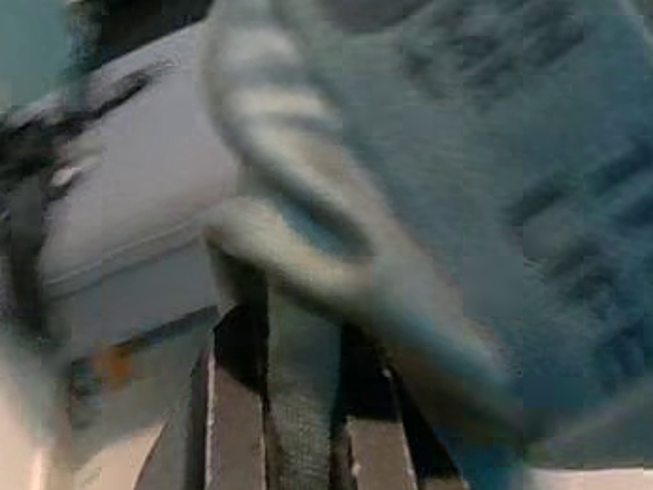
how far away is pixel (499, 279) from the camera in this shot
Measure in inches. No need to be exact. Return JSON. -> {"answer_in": 4}
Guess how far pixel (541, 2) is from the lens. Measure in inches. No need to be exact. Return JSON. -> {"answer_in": 4}
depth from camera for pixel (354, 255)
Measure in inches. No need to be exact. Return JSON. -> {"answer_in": 4}
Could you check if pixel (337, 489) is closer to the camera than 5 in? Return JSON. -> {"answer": true}
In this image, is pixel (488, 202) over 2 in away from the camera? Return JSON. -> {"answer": true}
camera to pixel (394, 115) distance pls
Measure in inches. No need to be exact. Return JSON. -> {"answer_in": 4}
